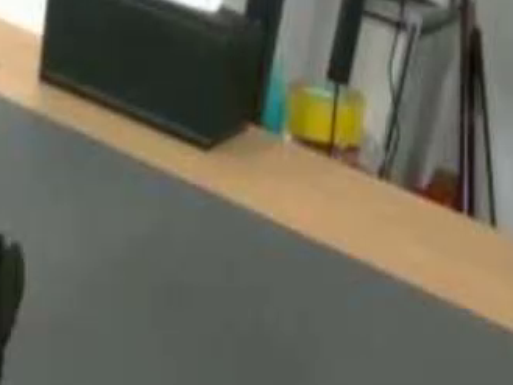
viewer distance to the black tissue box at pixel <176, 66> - 30.3 inches
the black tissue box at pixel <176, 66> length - 9.5 inches
